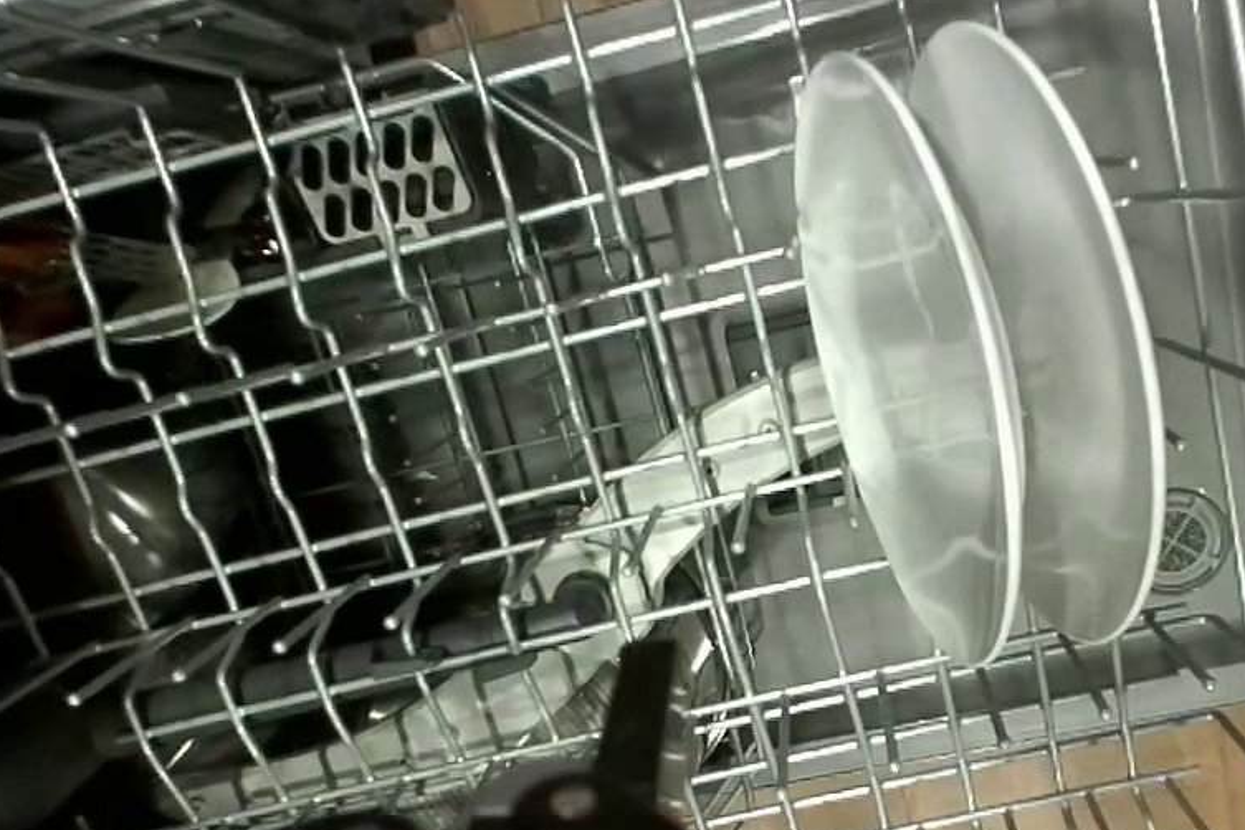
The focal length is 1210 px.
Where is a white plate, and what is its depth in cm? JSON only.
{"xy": [860, 271], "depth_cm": 42.9}
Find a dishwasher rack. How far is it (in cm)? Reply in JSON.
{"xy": [280, 404], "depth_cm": 50.7}
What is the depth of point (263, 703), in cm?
51.9
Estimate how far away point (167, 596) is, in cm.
54.6
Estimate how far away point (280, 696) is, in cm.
52.1
